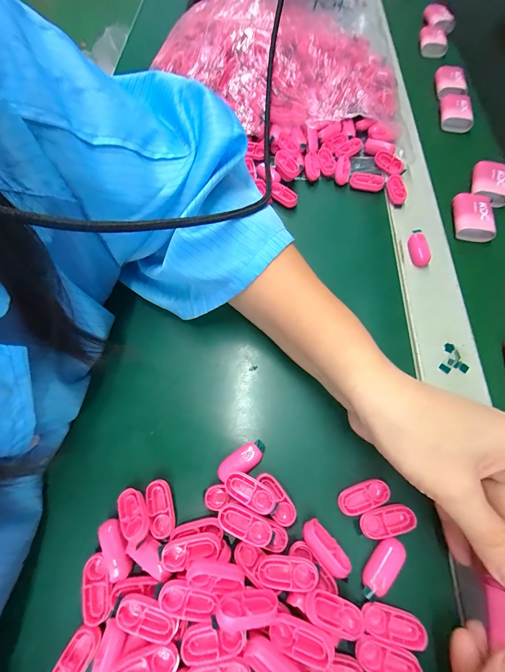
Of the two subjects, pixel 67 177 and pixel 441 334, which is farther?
pixel 441 334

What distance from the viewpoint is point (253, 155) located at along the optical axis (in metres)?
0.33

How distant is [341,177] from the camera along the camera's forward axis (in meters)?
0.31

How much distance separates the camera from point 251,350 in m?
0.27

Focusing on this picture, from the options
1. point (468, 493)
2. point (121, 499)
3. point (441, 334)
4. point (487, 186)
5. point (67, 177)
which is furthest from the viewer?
point (487, 186)

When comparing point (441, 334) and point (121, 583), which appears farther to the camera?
point (441, 334)

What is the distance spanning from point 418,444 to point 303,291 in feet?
0.34

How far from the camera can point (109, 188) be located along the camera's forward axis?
174 mm

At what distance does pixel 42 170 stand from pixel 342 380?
0.642ft

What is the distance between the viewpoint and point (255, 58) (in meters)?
0.31

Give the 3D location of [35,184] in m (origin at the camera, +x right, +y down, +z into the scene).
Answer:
(-0.111, -0.077, 0.151)

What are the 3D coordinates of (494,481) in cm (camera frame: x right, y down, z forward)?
(12.8, 7.7, 15.8)

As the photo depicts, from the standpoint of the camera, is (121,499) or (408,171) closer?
(121,499)

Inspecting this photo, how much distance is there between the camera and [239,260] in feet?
0.66

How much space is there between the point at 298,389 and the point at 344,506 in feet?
0.32

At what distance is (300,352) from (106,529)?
169mm

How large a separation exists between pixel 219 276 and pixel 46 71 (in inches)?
5.29

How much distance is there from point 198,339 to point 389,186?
0.832 feet

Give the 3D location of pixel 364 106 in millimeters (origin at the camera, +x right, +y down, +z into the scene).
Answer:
(112, -230, 296)

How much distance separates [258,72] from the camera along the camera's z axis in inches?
12.39

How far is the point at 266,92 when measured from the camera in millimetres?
314

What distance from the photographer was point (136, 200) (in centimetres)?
18.3

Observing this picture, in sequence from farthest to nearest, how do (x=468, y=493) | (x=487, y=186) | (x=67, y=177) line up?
1. (x=487, y=186)
2. (x=67, y=177)
3. (x=468, y=493)
